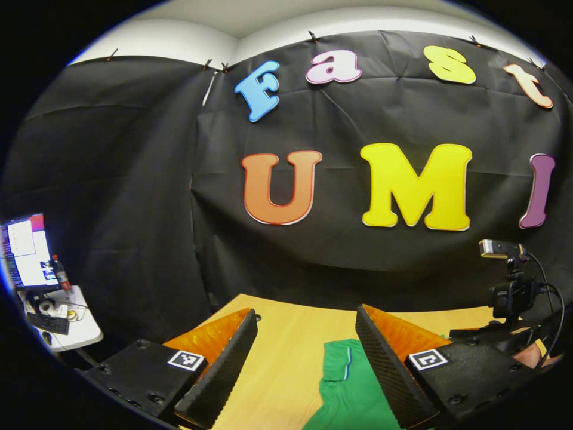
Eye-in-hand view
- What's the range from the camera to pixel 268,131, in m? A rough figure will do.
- The camera is 0.64 m from pixel 268,131.
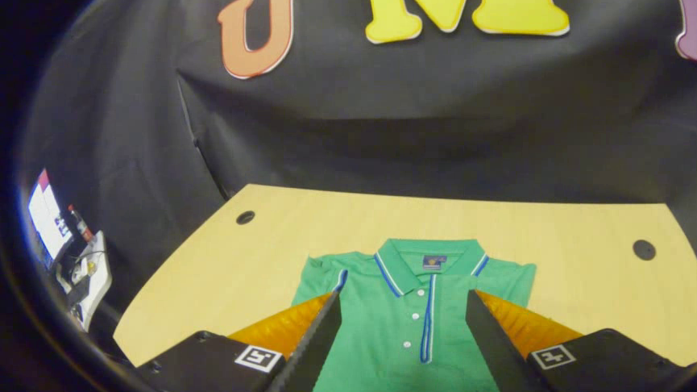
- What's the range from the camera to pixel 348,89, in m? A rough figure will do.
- The camera is 0.48 m from pixel 348,89.
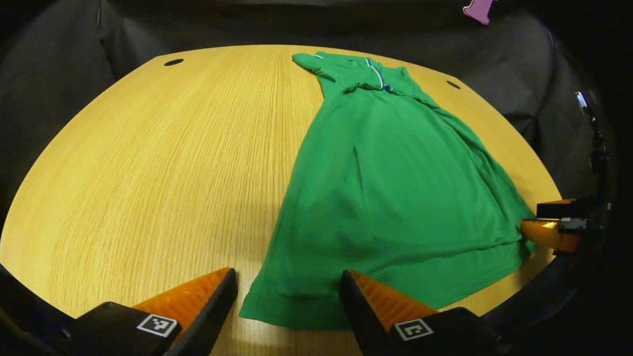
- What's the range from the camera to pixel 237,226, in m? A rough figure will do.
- The camera is 0.14 m from pixel 237,226.
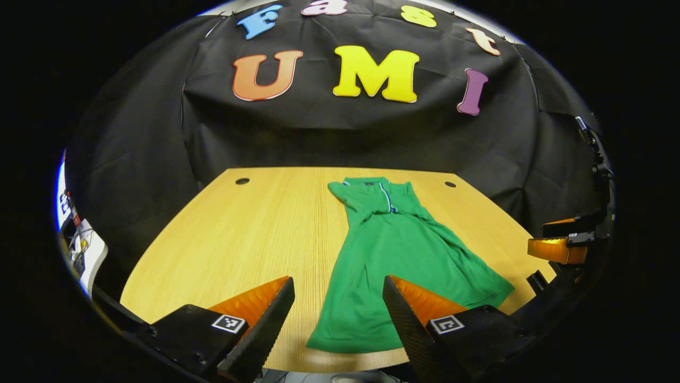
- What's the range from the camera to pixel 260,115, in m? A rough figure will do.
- The camera is 0.56 m from pixel 260,115.
